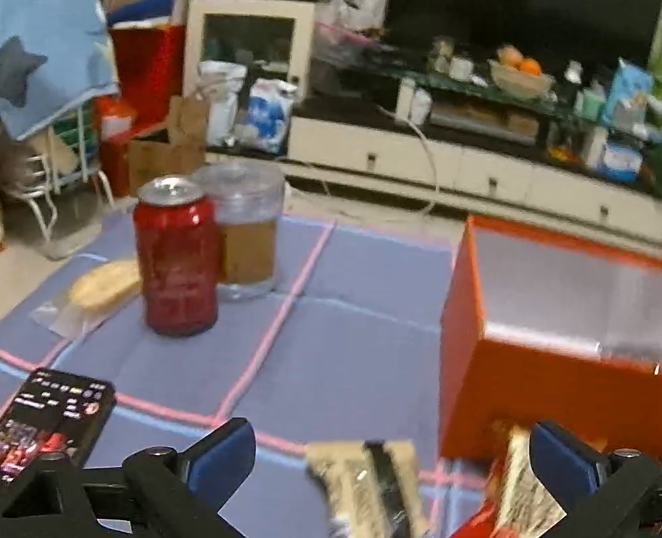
From the viewpoint, the red can at (177, 256) is farther than the orange box at (616, 384) by approximately 0.11m.
Measured point to point, the orange box at (616, 384) and the spot at pixel (595, 70) are 1.60m apart.
Seen from the camera, the blue checked cloth at (320, 319) lies at a depth of 0.42m.
From the look of it, the spot at pixel (595, 70) is 1.43m from the camera.
The Euclidean distance from the blue checked cloth at (320, 319) to the spot at pixel (166, 68) measures 1.52m.
From the viewpoint of this photo, the spot at pixel (547, 19) is 1.48m away.
The distance between the camera and the spot at pixel (92, 199) comes out to 1.37m.
A string stretched from the spot at pixel (120, 255) to the red can at (177, 256) would measure 0.17m.
